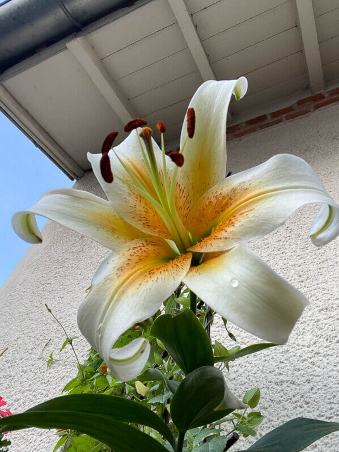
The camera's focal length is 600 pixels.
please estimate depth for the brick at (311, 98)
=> About 3.70 metres.
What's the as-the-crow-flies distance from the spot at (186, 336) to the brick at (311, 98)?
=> About 2.58 metres.
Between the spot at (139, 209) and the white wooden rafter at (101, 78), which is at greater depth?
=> The white wooden rafter at (101, 78).
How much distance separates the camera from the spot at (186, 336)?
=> About 1.49 metres.
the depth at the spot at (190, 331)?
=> About 1.49 metres.
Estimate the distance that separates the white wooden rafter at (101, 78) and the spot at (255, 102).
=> About 1.02 metres.
